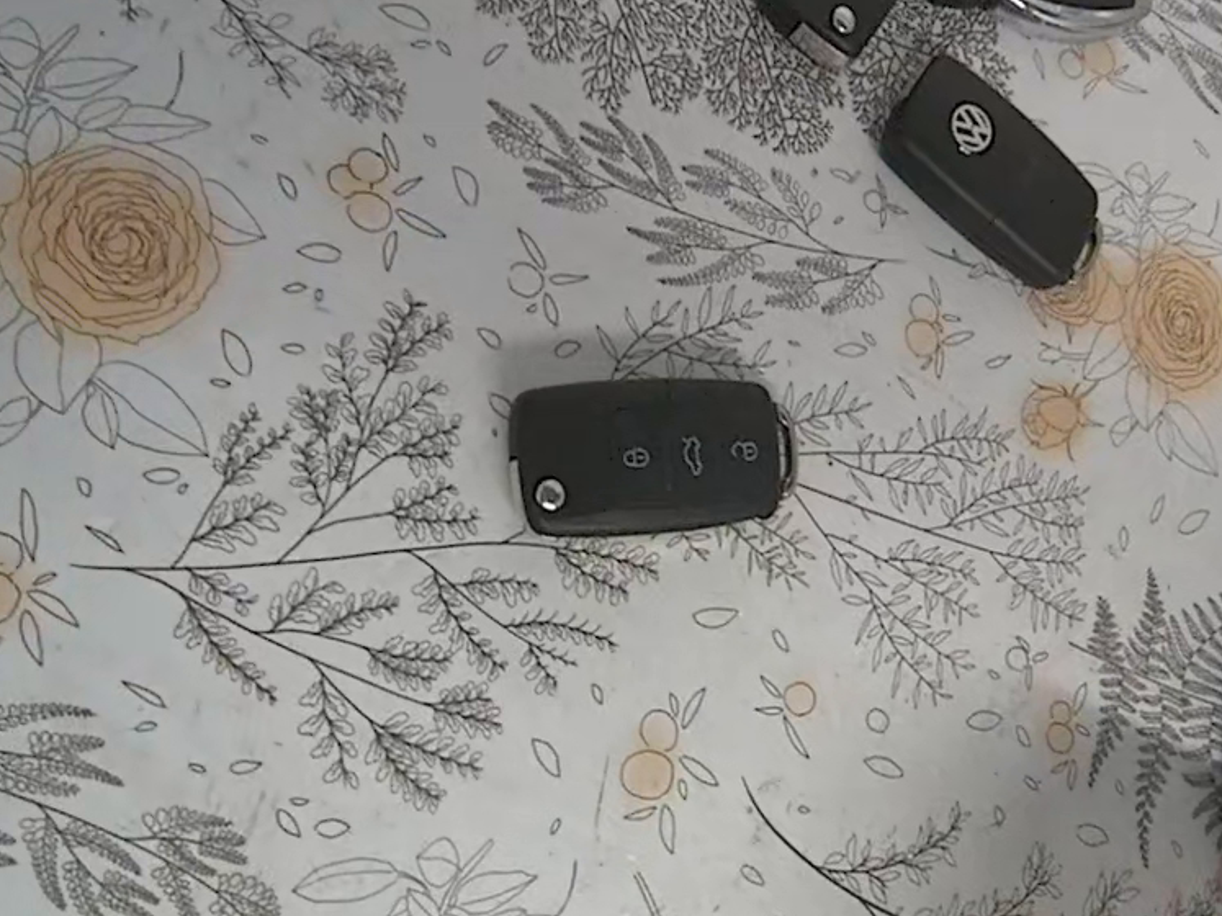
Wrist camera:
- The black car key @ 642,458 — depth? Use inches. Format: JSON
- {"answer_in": 9.9}
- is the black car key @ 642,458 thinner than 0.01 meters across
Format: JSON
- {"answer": false}
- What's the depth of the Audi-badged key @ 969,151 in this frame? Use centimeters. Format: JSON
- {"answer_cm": 29.2}
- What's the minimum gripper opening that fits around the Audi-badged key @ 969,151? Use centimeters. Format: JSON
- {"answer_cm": 3.5}
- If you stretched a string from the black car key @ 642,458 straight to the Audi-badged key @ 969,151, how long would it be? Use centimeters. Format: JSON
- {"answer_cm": 12.1}
